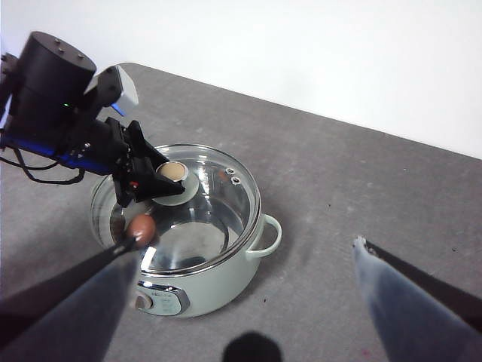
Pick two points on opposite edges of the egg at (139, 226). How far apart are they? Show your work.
True span ≈ 4.3 cm
Opposite edges: (132, 220), (151, 238)
Span in the image = √((151 − 132)² + (238 − 220)²) = 26 px
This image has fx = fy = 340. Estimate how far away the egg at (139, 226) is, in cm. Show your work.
Distance = focal length × true span ÷ span in the image = 340 × 4.3 ÷ 26 = 56.2 cm
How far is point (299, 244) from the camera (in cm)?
61.1
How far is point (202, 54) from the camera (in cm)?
95.2
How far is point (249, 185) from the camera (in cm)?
51.7
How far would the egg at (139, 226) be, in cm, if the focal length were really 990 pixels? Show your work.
Distance = focal length × true span ÷ span in the image = 990 × 4.3 ÷ 26 = 163.7 cm
